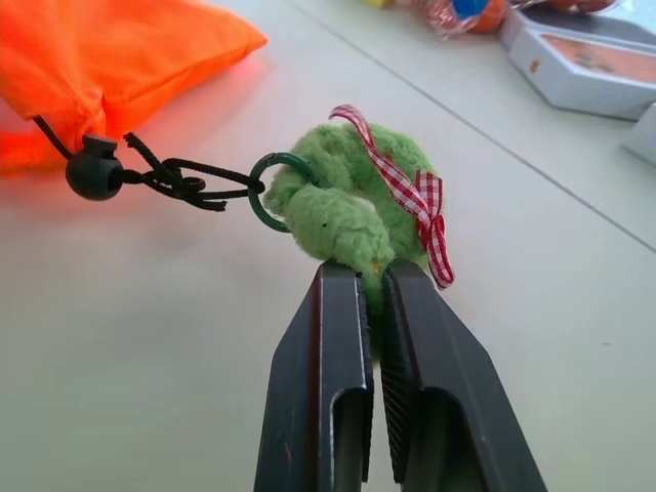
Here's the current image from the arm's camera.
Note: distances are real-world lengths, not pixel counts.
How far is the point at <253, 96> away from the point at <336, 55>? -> About 9.8cm
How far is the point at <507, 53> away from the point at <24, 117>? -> About 37.7cm
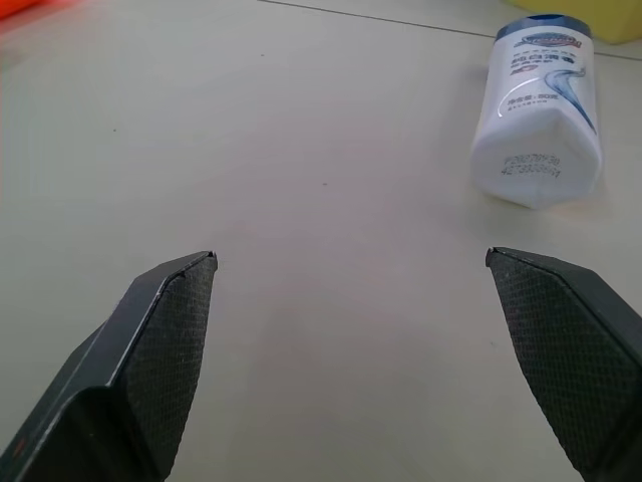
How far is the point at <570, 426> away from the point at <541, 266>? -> About 2.9cm
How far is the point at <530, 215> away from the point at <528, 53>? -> About 8.0cm
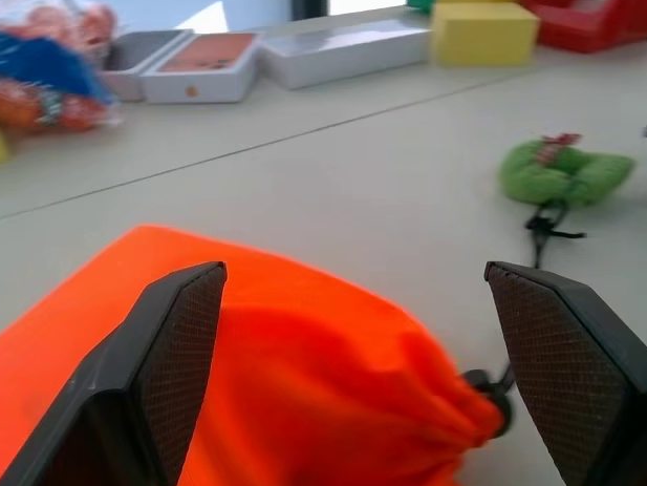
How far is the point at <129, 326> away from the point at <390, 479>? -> About 8.1cm
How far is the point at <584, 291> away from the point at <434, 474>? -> About 6.4cm
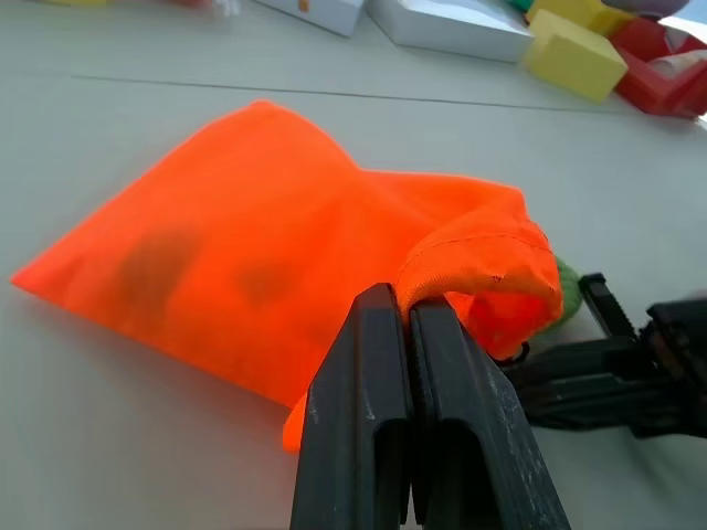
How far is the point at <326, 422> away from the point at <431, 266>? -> About 4.2cm
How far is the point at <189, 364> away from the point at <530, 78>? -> About 49.8cm
